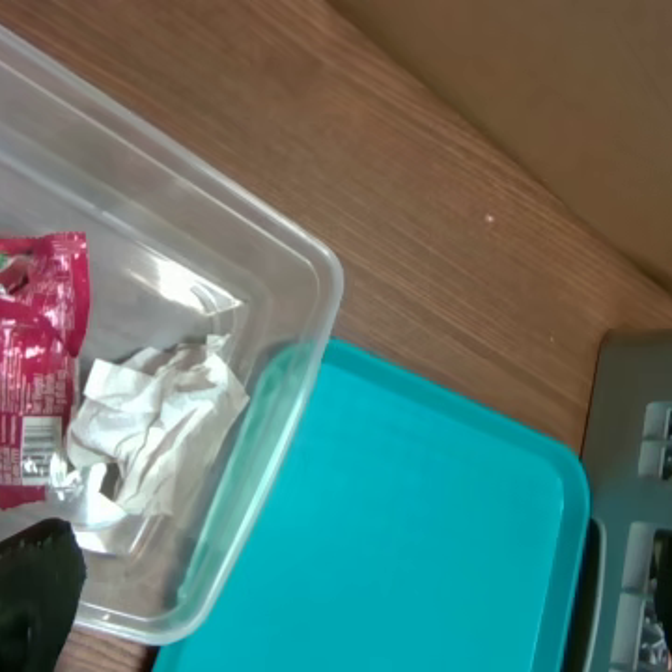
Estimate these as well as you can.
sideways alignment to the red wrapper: 17.3 cm left.
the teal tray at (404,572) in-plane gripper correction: 2.2 cm right and 25.2 cm down.
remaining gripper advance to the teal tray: 22.9 cm.
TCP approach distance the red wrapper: 17.3 cm.
